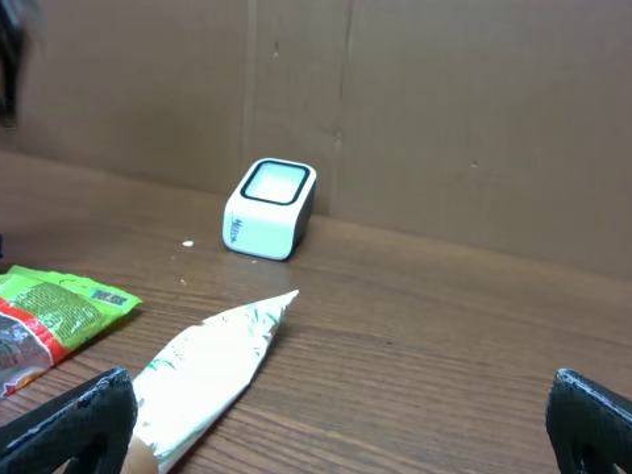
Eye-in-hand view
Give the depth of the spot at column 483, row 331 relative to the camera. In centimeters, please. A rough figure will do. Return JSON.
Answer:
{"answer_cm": 43}
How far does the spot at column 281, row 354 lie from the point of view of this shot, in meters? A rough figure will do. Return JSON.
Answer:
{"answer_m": 0.37}
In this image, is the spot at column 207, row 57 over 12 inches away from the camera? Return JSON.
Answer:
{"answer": true}
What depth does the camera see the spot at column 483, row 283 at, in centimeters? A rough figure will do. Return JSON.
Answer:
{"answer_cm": 52}
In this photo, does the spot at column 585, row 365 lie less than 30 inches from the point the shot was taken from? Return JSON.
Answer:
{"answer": true}
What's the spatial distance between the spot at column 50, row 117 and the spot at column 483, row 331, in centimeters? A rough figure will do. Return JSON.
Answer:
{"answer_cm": 77}
